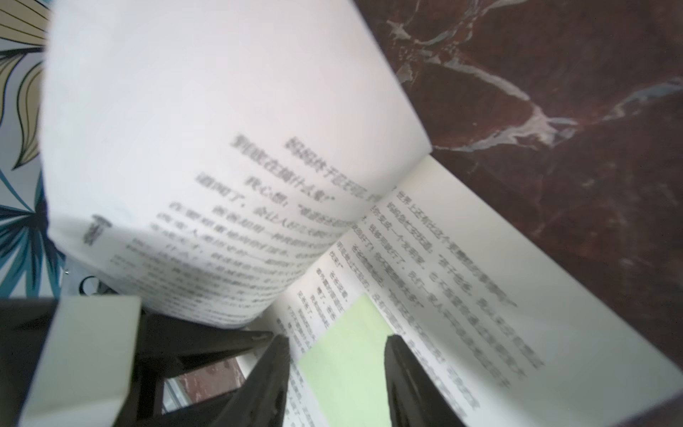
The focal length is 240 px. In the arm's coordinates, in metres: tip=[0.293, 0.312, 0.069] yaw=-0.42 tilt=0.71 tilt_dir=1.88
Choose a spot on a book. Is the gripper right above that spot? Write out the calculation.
Book: pixel (219, 122)
Where the gripper would land: (377, 310)
Offset right in the image ≈ -0.004 m
Offset up in the image ≈ 0.068 m
Image right, in the arm's axes = (cos(yaw), sin(yaw)) = (cos(-0.42), sin(-0.42)) = (0.913, -0.408)
Image up, in the arm's axes = (-sin(yaw), cos(yaw)) = (0.408, 0.913)
Move = offset right × image right + offset up × image up = -0.004 × (0.913, -0.408) + 0.068 × (0.408, 0.913) = (0.024, 0.064) m
Goal = tip + move = (0.293, 0.312) + (0.024, 0.064) = (0.317, 0.376) m
Length of the move = √(0.024² + 0.064²) = 0.068 m
Lined up (within 0.02 m)? 0.068 ≥ 0.02, so no
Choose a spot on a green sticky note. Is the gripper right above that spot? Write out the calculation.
Green sticky note: pixel (342, 365)
Where the gripper would land: (377, 310)
Offset right in the image ≈ -0.021 m
Offset up in the image ≈ -0.034 m
Image right, in the arm's axes = (cos(yaw), sin(yaw)) = (cos(-0.42), sin(-0.42)) = (0.913, -0.408)
Image up, in the arm's axes = (-sin(yaw), cos(yaw)) = (0.408, 0.913)
Move = offset right × image right + offset up × image up = -0.021 × (0.913, -0.408) + (-0.034) × (0.408, 0.913) = (-0.033, -0.022) m
Goal = tip + move = (0.293, 0.312) + (-0.033, -0.022) = (0.260, 0.290) m
Length of the move = √((-0.033)² + (-0.022)²) = 0.040 m
Lined up (within 0.02 m)? 0.040 ≥ 0.02, so no
